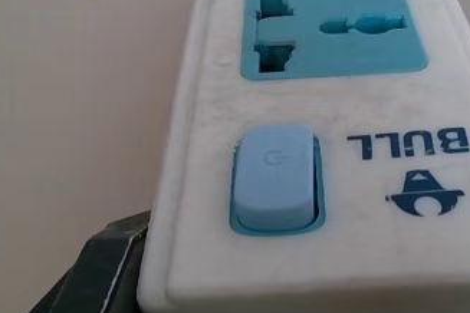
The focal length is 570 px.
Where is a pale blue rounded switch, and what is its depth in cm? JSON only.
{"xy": [273, 191], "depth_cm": 7.3}
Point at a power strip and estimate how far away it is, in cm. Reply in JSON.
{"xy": [357, 229], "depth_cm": 7.2}
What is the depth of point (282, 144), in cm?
7.9
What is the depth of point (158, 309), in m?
0.067
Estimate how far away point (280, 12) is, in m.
0.113
